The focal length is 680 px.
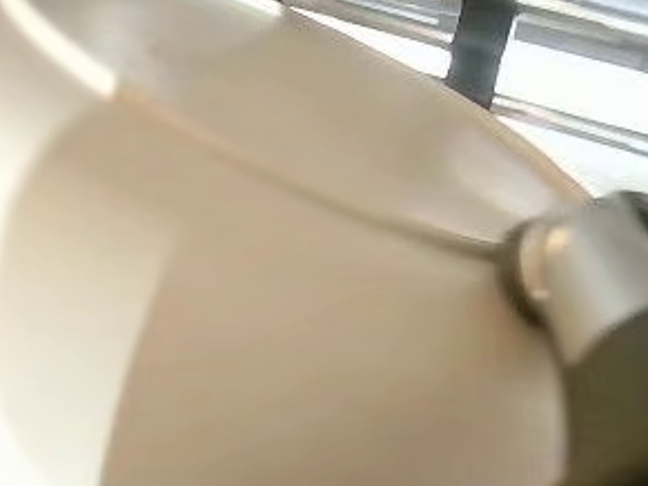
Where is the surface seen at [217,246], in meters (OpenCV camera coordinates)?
(-0.013, 0.001, 0.084)

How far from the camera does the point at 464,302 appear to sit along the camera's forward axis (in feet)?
0.286

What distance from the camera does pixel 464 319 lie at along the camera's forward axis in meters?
0.086

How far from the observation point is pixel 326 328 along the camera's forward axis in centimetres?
8.2

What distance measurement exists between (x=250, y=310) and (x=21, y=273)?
0.026 metres

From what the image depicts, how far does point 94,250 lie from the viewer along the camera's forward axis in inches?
3.26

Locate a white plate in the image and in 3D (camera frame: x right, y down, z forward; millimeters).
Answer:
(185, 286), at (-16, 5, 82)

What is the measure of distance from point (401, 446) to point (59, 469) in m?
0.040

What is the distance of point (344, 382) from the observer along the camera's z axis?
80 millimetres

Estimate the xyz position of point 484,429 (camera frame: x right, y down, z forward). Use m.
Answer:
(0.020, 0.023, 0.081)

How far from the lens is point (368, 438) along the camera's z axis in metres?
0.079

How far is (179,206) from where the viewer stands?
0.282ft

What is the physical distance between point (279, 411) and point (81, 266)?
1.12 inches

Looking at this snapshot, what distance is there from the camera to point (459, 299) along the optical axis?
8.7 cm
